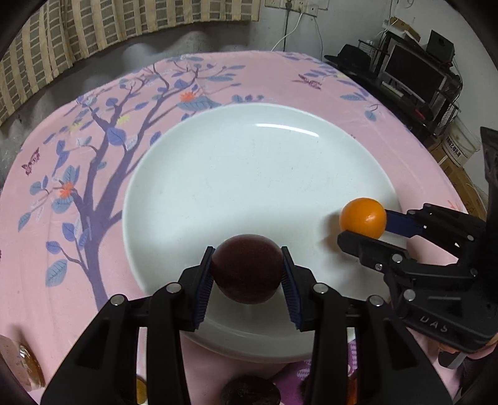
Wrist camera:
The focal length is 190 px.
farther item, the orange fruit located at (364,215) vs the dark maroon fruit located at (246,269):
orange fruit
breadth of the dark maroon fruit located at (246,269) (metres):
0.04
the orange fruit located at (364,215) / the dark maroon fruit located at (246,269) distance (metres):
0.09
